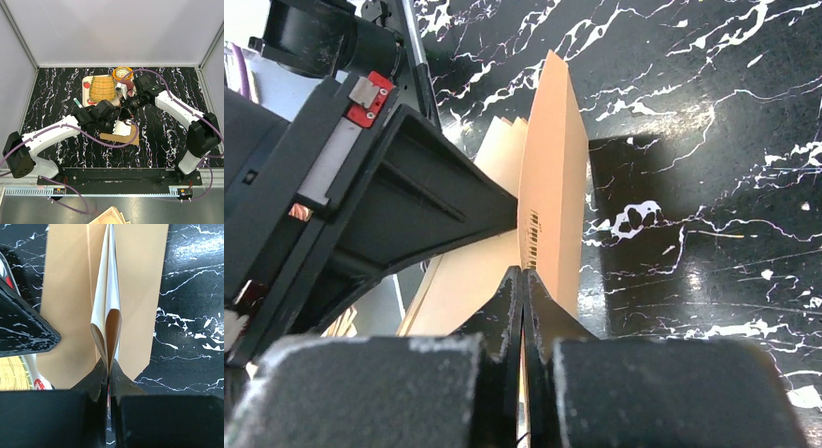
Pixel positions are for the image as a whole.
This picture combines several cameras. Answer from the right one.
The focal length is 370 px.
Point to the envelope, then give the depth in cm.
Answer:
[556,159], 19.0 cm

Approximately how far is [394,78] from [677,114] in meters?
0.33

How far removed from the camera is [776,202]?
0.24 metres

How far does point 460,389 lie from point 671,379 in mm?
19

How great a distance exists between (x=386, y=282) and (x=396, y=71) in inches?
10.26

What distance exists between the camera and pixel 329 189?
11.3cm

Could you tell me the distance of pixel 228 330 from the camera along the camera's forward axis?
9.4cm

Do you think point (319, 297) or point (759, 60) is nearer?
point (319, 297)

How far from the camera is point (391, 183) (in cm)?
14.4

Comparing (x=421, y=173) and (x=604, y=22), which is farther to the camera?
(x=604, y=22)

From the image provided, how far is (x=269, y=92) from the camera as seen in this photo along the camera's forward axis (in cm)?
67.2

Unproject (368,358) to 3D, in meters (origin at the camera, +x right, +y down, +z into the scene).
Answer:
(-0.015, 0.012, 0.033)

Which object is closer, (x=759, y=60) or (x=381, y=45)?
(x=759, y=60)

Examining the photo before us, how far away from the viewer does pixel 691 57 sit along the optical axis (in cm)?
26.4

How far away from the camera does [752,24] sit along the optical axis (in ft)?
0.80

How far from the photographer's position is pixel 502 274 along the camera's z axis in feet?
0.57

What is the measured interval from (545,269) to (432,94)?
0.33m

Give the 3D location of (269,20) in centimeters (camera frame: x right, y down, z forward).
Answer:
(-22.8, -18.5, 32.1)
